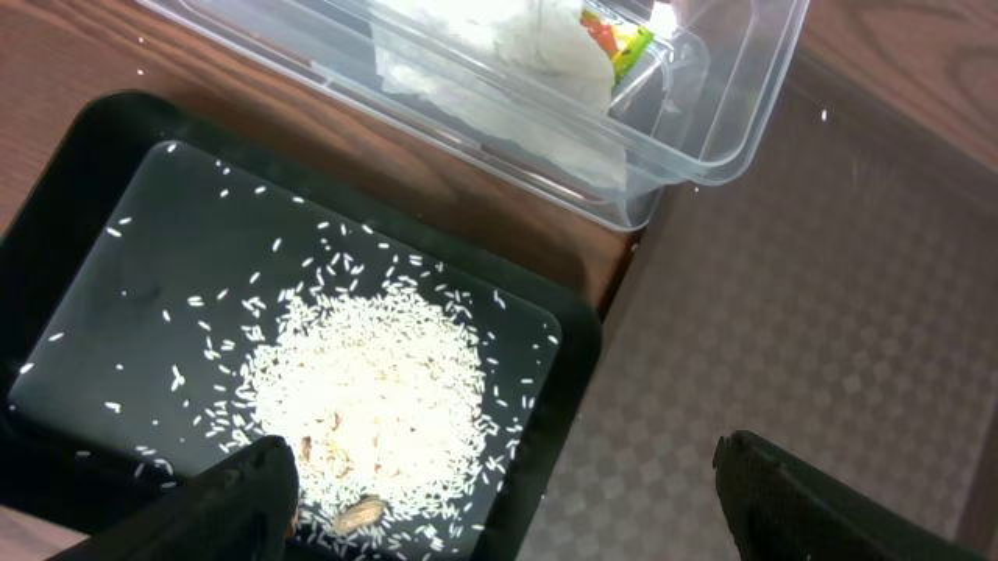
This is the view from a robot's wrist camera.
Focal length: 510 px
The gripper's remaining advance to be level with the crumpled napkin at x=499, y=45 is 22.4 centimetres.
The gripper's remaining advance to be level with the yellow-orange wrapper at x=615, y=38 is 25.9 centimetres.
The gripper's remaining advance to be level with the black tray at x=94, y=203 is 17.3 centimetres.
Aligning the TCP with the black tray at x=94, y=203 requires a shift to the left.
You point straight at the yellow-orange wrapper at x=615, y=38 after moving 6.7 centimetres right and 7.1 centimetres up.
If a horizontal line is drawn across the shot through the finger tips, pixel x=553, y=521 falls below it.
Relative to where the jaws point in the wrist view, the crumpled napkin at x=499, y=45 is 6.7 centimetres up.
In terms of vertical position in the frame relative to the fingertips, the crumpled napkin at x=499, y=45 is further up.
